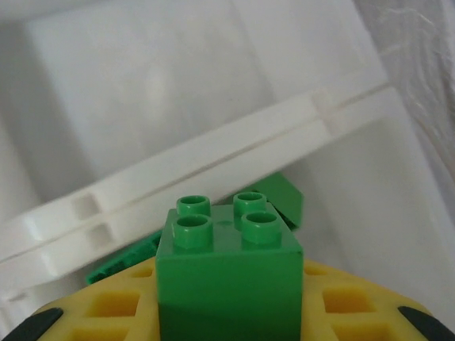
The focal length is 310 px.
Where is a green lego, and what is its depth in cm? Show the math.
Position in the image: (229, 270)
Edges: (155, 269), (302, 269)
Size in pixels = 302 - 155 = 147 px
Physical size ≈ 3.0 cm
Depth = focal length × physical size / size in pixels = 310 × 3.0 / 147 = 6.3 cm
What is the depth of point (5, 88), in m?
0.16
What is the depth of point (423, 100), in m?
0.23
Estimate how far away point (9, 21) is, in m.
0.16
